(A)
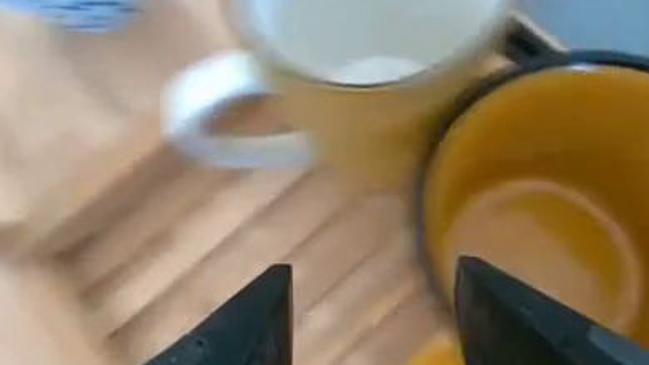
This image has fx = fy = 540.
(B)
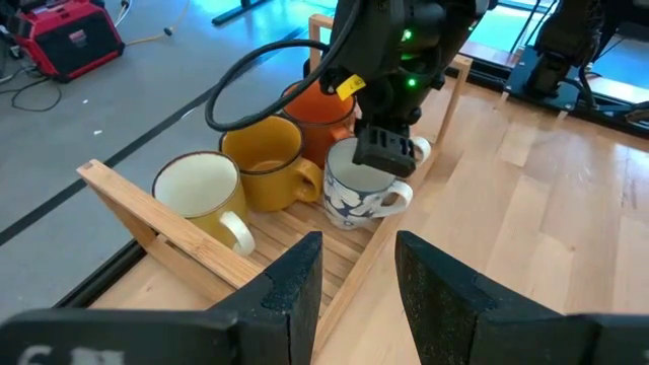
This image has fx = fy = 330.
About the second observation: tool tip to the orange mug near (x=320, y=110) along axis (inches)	17.3
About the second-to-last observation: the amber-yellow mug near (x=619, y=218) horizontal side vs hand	right
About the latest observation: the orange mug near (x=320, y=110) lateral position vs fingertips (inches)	left: 0.9
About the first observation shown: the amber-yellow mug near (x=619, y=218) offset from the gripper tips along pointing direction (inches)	4.0
